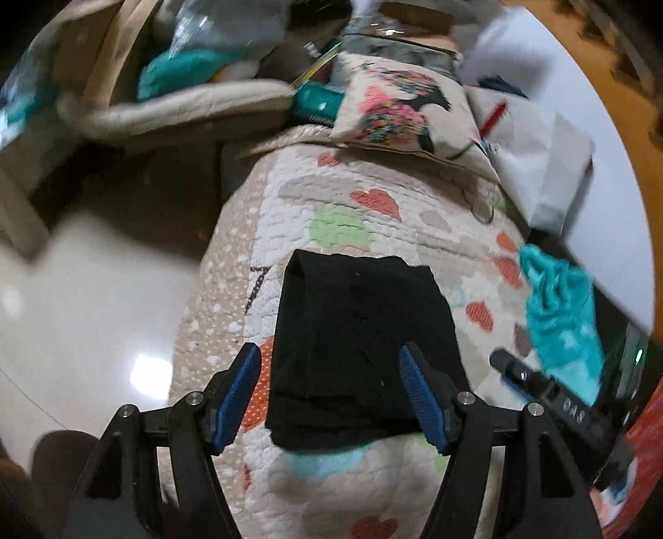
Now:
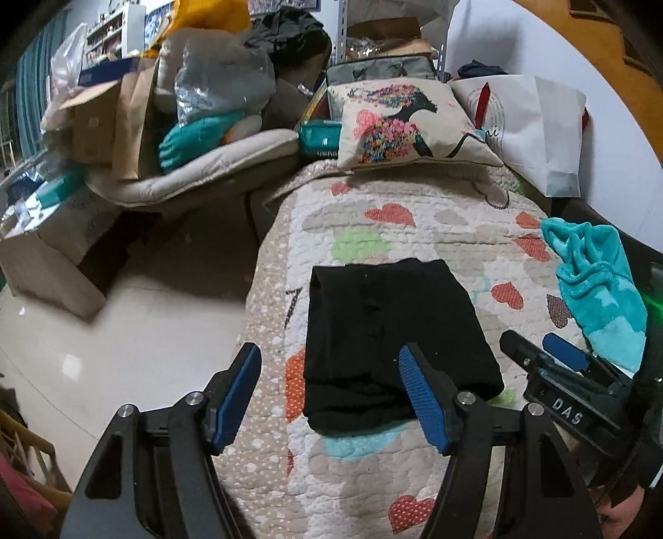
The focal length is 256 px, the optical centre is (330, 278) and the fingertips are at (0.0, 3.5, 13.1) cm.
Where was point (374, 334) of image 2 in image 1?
[357, 342]
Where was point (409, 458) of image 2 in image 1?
[375, 479]
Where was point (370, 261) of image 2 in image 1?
[351, 251]
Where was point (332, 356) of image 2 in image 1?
[313, 370]
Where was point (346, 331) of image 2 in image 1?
[329, 341]
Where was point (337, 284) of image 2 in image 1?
[326, 280]
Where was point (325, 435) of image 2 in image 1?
[287, 450]
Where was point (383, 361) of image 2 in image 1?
[364, 377]
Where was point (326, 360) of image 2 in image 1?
[306, 373]
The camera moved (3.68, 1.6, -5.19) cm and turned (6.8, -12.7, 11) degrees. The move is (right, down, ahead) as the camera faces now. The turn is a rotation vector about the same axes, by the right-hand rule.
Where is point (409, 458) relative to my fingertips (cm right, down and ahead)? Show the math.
Same point in image 1: (375, 479)
Lens distortion: too large to triangulate
Estimated depth ≈ 19.0 cm
Right of the camera ≈ 7.5 cm
Down from the camera ≈ 17.1 cm
From the fingertips = (right, down, depth) - fingertips = (7.5, 17.1, 19.0) - (0.0, 3.5, 13.1) = (7.5, 13.6, 5.9) cm
Between the fingers? no
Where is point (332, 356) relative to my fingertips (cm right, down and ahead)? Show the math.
Same point in image 1: (313, 370)
Lens distortion: small
Corrected for the turn = (313, 370) rotated by (-6.8, 12.7, -11) degrees = (393, 404)
Shift in x = 393 - 332 = 61 px
Pixels from centre = 393 - 330 = 63 px
Depth = (focal length * move right - pixels from centre * move ahead) / shift = (256 * 3.68 - 63 * (-5.19)) / 61 = (942.08 - (-326.97)) / 61 = 1269.05 / 61 = 20.8 cm
Right of the camera ≈ 0.2 cm
Down from the camera ≈ 6.6 cm
From the fingertips = (right, down, depth) - fingertips = (0.2, 6.6, 20.8) - (0.0, 3.5, 13.1) = (0.2, 3.1, 7.7) cm
Between the fingers? no
